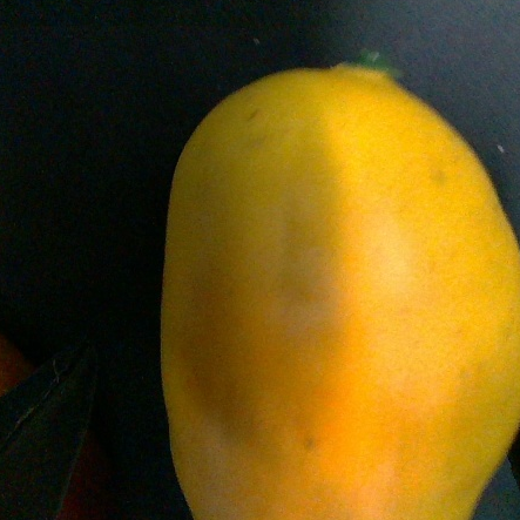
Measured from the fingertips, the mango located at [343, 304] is 0.043 m away.
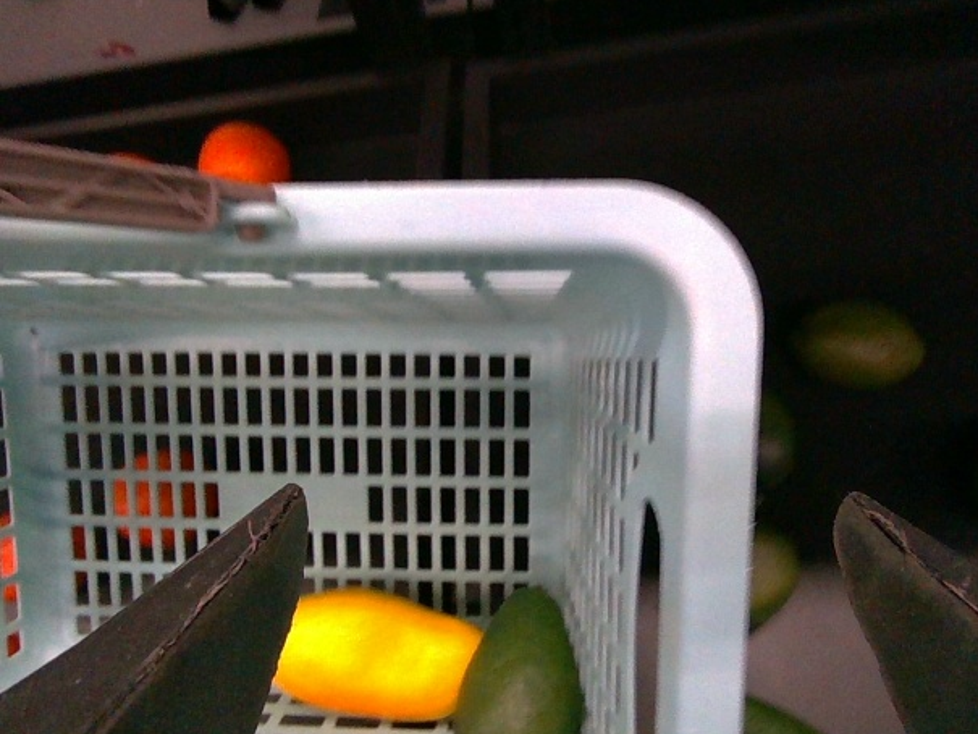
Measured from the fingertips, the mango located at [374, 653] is 0.265 m away.
